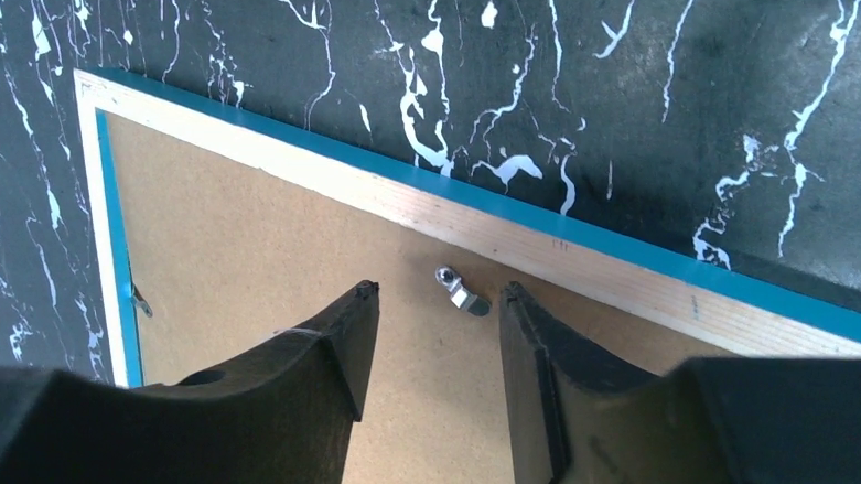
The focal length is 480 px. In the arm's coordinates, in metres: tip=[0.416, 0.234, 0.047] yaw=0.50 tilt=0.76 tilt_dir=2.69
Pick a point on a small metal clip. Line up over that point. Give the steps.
Small metal clip: pixel (463, 293)
Going straight down, the gripper lands at: (459, 275)
Error right in the image ≈ 0.003 m
Error up in the image ≈ -0.005 m
Image right, in the arm's axes = (cos(yaw), sin(yaw)) = (cos(0.50), sin(0.50)) = (0.878, 0.479)
Image up, in the arm's axes = (-sin(yaw), cos(yaw)) = (-0.479, 0.878)
Move = error right × image right + error up × image up = 0.003 × (0.878, 0.479) + (-0.005) × (-0.479, 0.878) = (0.005, -0.003) m
New position = tip + move = (0.416, 0.234) + (0.005, -0.003) = (0.421, 0.231) m
Distance to move = √(0.005² + (-0.003)²) = 0.006 m
Lined up already (within 0.02 m)? 0.006 < 0.02, so yes
